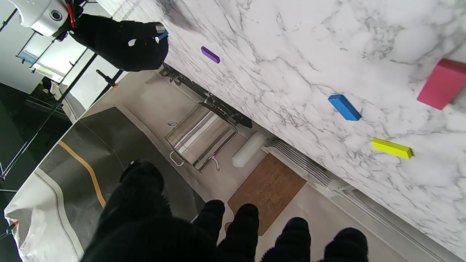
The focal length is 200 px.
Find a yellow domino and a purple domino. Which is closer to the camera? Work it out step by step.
Yellow domino: pixel (387, 146), depth ≈ 25.6 cm
Purple domino: pixel (206, 51), depth ≈ 41.5 cm
Compare the depths: 25.6 < 41.5
Answer: yellow domino
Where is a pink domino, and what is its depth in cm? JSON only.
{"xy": [445, 83], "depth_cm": 13.5}
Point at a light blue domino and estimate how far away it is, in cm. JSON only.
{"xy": [337, 99], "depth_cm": 24.3}
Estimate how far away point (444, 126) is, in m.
0.175
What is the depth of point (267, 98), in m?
0.429
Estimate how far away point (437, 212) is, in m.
0.341
